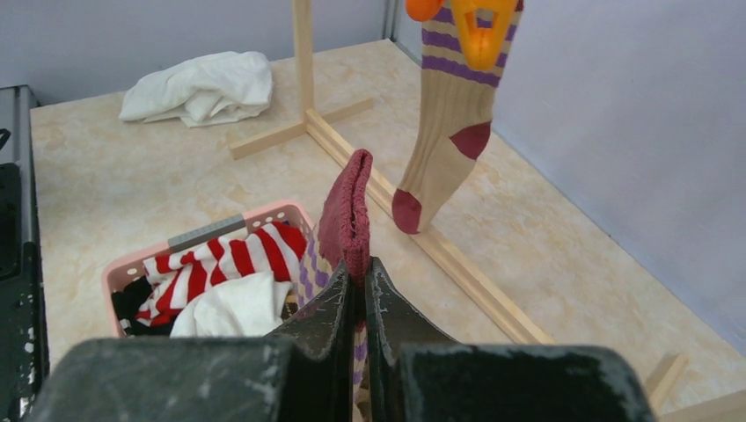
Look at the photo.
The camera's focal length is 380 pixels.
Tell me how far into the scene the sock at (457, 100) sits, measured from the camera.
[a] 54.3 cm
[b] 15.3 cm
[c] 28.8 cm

c

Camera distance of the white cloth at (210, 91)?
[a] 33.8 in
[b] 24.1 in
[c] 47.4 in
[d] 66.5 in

b

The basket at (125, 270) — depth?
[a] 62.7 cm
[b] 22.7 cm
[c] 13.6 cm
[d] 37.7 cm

d

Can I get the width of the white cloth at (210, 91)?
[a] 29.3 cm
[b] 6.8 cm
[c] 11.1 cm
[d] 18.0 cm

c

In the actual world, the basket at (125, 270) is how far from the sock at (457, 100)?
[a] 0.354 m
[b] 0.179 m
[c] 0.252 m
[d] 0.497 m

a

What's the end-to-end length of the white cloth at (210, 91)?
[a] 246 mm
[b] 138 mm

a

